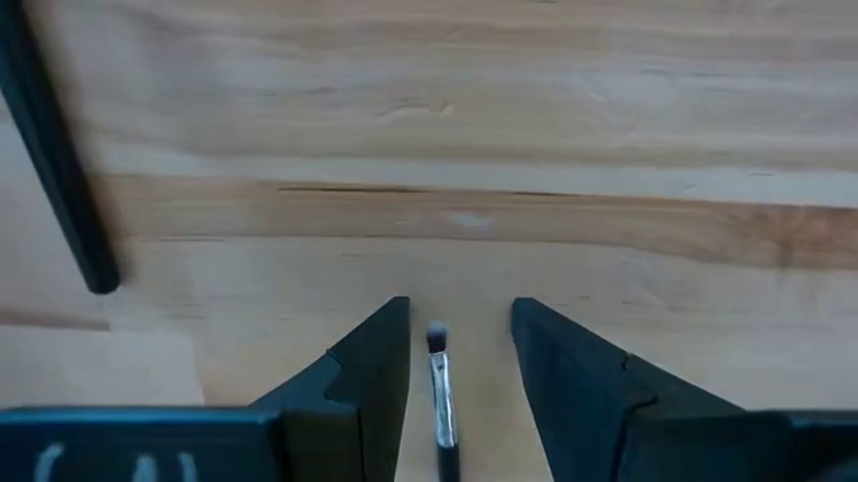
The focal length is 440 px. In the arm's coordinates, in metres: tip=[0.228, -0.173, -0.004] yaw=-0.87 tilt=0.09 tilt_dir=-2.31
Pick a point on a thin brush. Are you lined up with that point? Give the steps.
Thin brush: at (440, 388)
Going straight down, the gripper lands at: (472, 317)
Offset right in the picture ≈ -0.008 m
Offset up in the picture ≈ -0.022 m
Picture right, in the arm's axes = (cos(yaw), sin(yaw)) = (cos(-0.87), sin(-0.87)) = (0.645, -0.764)
Picture up, in the arm's axes = (-sin(yaw), cos(yaw)) = (0.764, 0.645)
Move = offset right · picture right + offset up · picture up = -0.008 · (0.645, -0.764) + (-0.022) · (0.764, 0.645) = (-0.022, -0.008) m
Target = tip + move = (0.228, -0.173) + (-0.022, -0.008) = (0.206, -0.181) m
Length of the move = √((-0.022)² + (-0.008)²) = 0.023 m
Lined up (within 0.02 m)? 0.023 ≥ 0.02, so no
